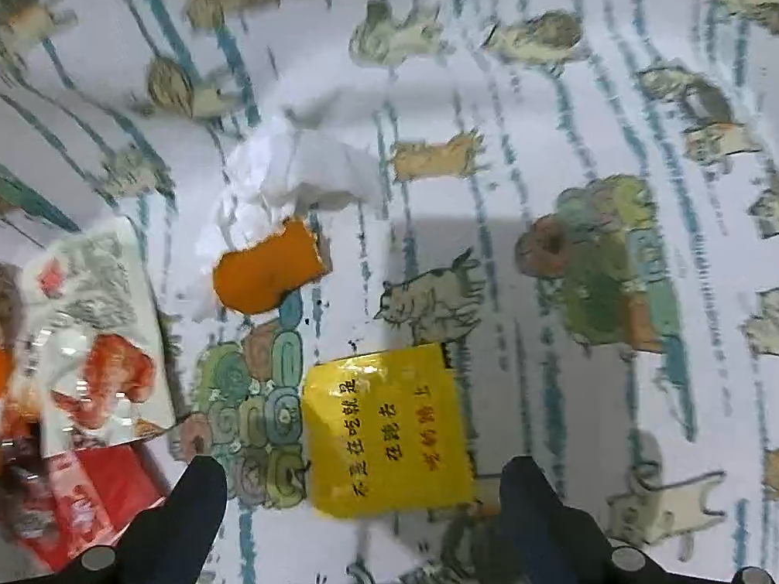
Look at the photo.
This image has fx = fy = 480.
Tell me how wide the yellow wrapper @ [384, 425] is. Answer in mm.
About 59 millimetres
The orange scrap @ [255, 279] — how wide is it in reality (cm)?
About 2.3 centimetres
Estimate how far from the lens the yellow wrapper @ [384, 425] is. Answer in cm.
About 17.1 centimetres
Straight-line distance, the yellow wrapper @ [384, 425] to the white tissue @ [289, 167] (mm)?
About 104 millimetres
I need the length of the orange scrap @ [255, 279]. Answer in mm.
About 44 millimetres
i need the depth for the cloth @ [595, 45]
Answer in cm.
About 17.6 centimetres
